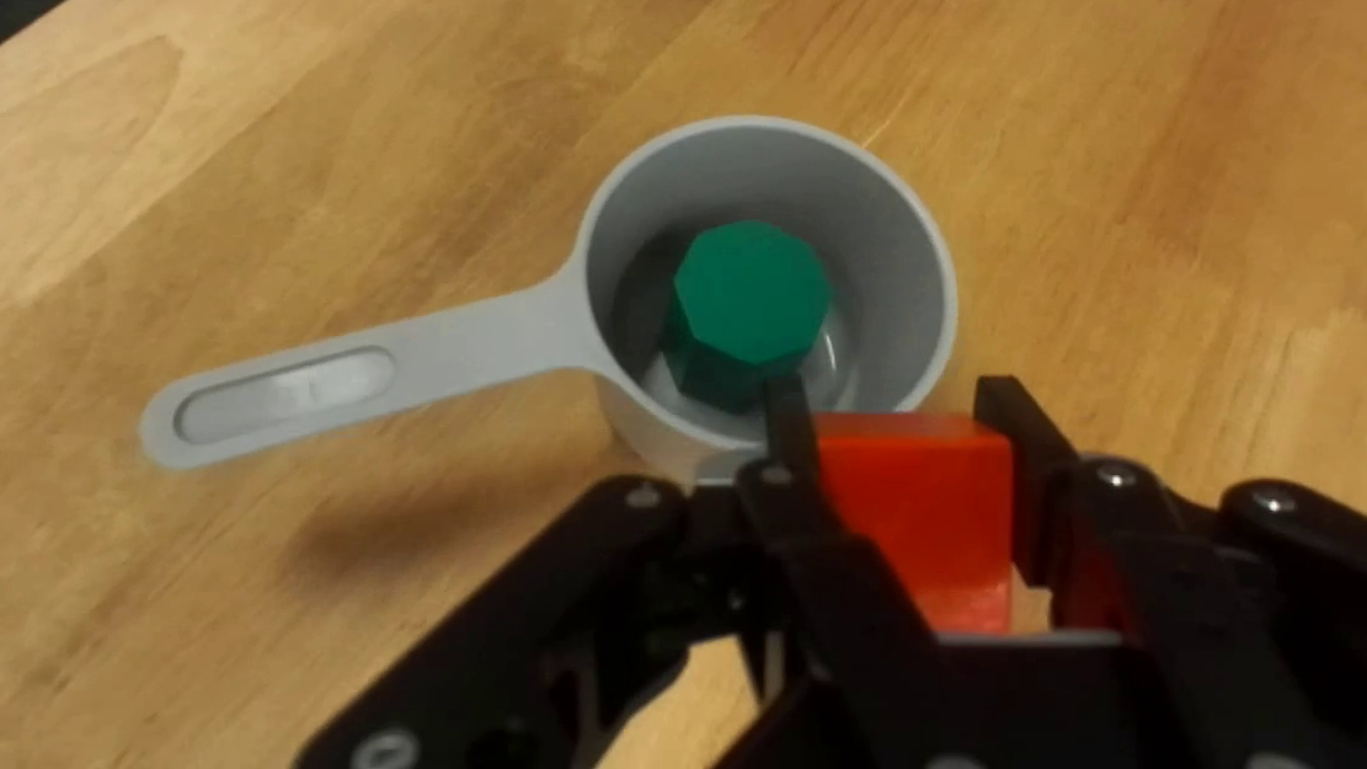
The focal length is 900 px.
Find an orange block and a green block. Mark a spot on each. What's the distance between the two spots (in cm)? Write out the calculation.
Orange block: pixel (916, 469), depth ≈ 14.7 cm
Green block: pixel (752, 290), depth ≈ 21.6 cm
Gap across the image ≈ 4.0 cm
Depth gap = 21.6 - 14.7 = 6.9 cm
Total distance = √(gap across the image² + depth gap²) = √(4.0² + 6.9²) = 8.0 cm
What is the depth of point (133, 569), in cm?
20.9
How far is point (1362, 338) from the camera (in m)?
0.294
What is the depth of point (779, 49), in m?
0.306
